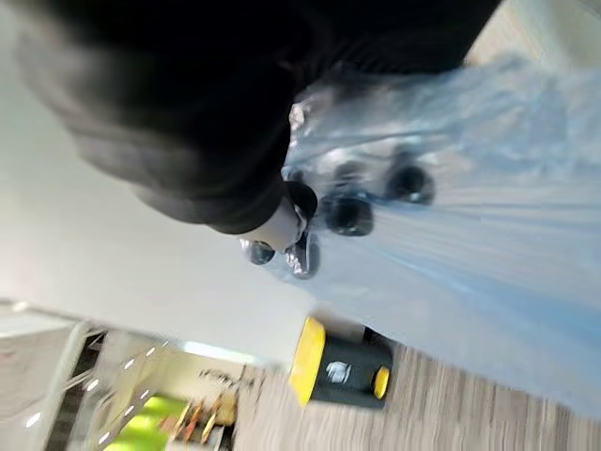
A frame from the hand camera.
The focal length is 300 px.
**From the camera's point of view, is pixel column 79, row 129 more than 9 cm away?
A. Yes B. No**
B

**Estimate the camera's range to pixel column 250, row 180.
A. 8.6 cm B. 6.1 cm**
B

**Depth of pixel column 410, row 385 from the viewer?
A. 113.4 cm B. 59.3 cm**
A

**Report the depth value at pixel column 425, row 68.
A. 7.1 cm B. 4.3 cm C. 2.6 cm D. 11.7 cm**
A

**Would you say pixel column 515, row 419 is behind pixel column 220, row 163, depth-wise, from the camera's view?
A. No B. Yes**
B

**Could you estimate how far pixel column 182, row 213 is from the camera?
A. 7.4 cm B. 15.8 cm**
A

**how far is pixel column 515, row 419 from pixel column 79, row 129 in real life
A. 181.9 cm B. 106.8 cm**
B

